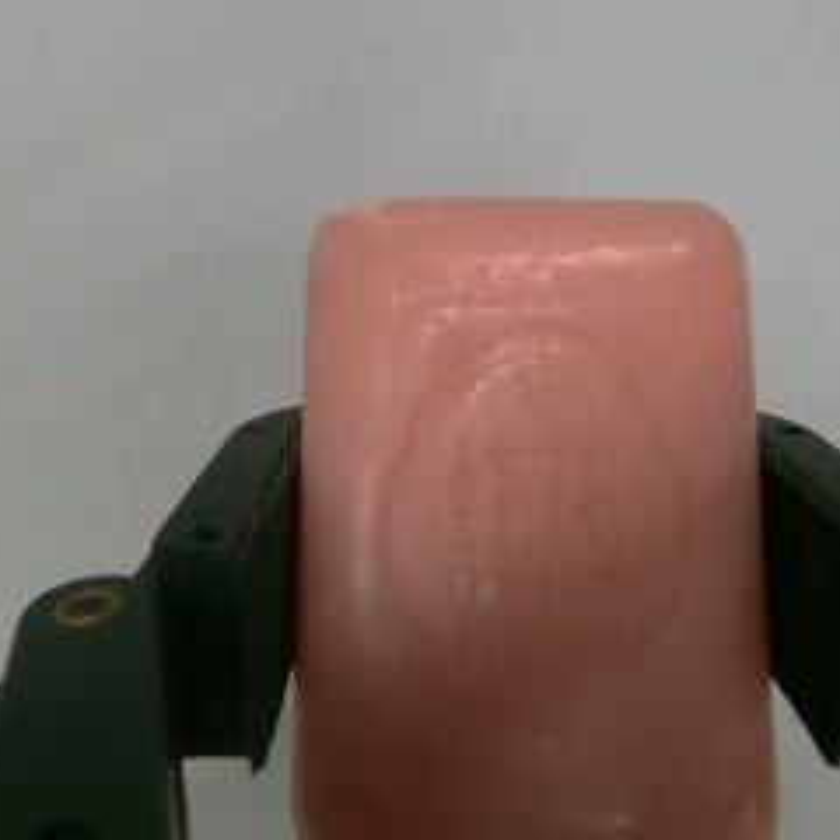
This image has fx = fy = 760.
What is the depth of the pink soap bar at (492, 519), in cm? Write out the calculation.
Real size ≈ 4.9 cm
Edge pixels: (302, 519), (757, 519)
Size in pixels = 757 - 302 = 455 px
Distance from the camera = focal length × real size / size in pixels = 760 × 4.9 / 455 = 8.2 cm
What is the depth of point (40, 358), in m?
0.153
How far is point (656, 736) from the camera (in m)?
0.077
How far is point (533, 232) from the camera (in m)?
0.083
